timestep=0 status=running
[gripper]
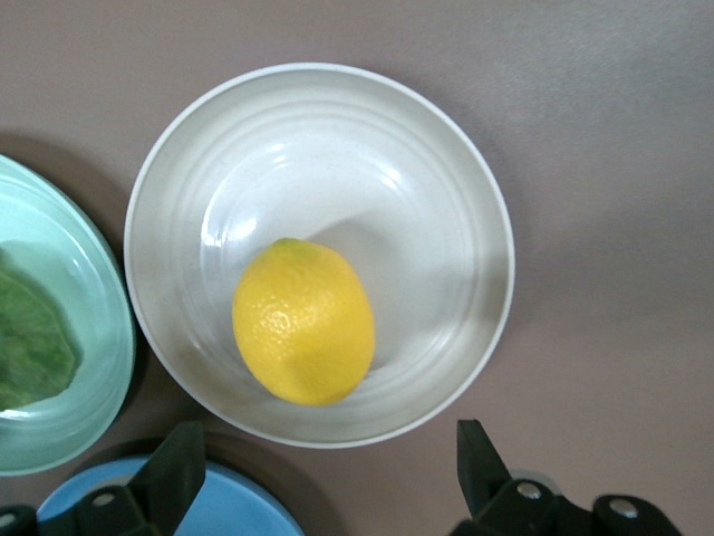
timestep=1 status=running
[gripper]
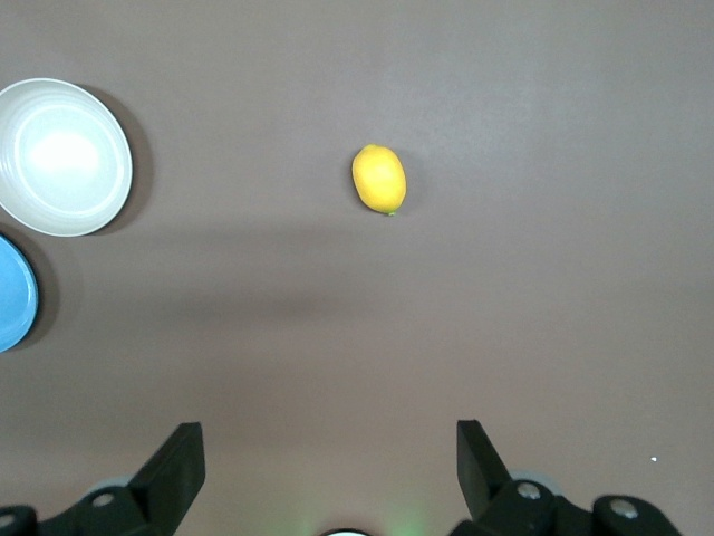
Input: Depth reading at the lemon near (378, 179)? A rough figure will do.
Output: 21 in
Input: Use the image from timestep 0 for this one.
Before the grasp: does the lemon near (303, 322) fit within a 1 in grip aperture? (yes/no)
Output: no
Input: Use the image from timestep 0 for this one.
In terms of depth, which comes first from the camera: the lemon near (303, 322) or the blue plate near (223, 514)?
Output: the lemon
